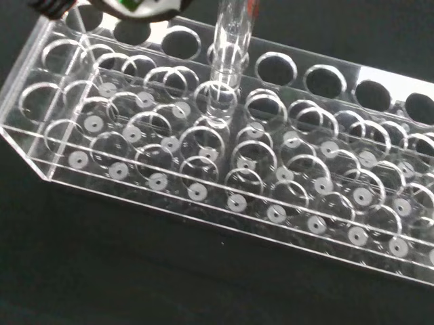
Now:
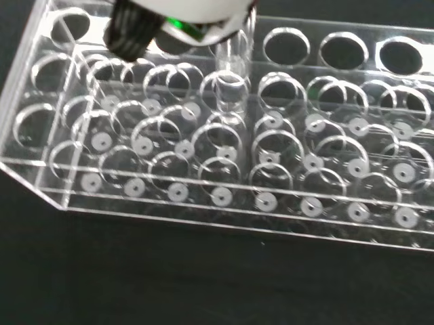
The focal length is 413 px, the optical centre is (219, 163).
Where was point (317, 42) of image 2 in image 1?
[303, 70]
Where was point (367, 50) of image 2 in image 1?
[346, 84]
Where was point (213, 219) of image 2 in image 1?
[186, 211]
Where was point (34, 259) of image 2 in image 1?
[13, 222]
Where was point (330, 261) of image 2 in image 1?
[284, 264]
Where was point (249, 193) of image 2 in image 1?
[223, 192]
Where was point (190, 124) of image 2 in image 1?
[179, 122]
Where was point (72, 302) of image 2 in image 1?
[43, 267]
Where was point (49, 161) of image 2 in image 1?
[44, 134]
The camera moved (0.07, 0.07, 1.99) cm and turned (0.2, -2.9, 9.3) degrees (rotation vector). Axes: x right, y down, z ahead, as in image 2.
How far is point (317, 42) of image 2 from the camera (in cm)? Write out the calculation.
Same point in image 1: (303, 70)
Lens distortion: small
With the camera's turn undone = (303, 70) rotated by (-0.2, 2.9, -9.3) degrees = (309, 56)
Shift in y = 56 − 42 = 14 px
Pixels from centre = 56 − 163 = -107 px
Depth = (focal length × move down − pixels from centre × move ahead) / shift = (413 × 0.07 − (-107) × 1.99) / 14 = (28.91 − (-212.93)) / 14 = 241.84 / 14 = 17.3 cm
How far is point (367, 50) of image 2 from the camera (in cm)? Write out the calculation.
Same point in image 1: (346, 84)
Lens distortion: small
With the camera's turn undone = (346, 84) rotated by (-0.2, 2.9, -9.3) degrees = (354, 63)
Shift in x = 354 − 367 = -13 px
Pixels from centre = 354 − 219 = 135 px
Depth = (focal length × move right − pixels from centre × move ahead) / shift = (413 × 0.07 − 135 × 1.99) / (-13) = (28.91 − 268.65) / (-13) = -239.74 / (-13) = 18.4 cm
